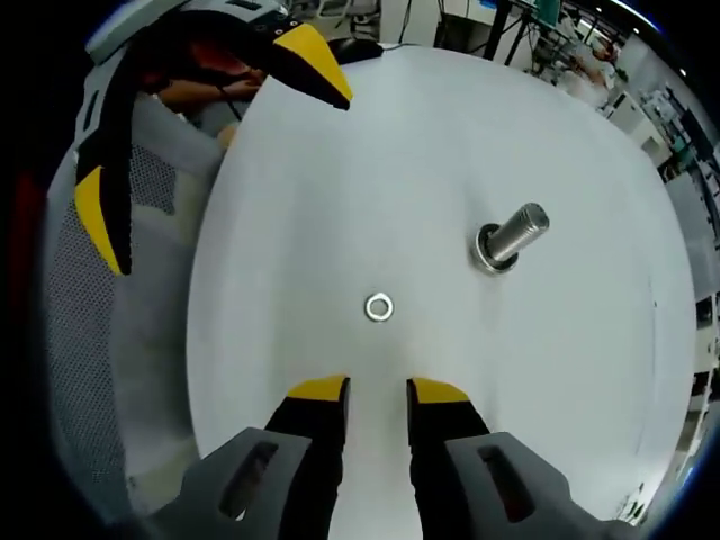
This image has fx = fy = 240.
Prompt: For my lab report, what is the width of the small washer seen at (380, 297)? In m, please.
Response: ~0.019 m

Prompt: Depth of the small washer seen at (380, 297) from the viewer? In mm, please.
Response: ~159 mm

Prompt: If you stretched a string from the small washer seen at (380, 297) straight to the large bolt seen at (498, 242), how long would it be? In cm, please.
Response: ~8.6 cm

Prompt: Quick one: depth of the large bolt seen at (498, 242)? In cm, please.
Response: ~13.5 cm

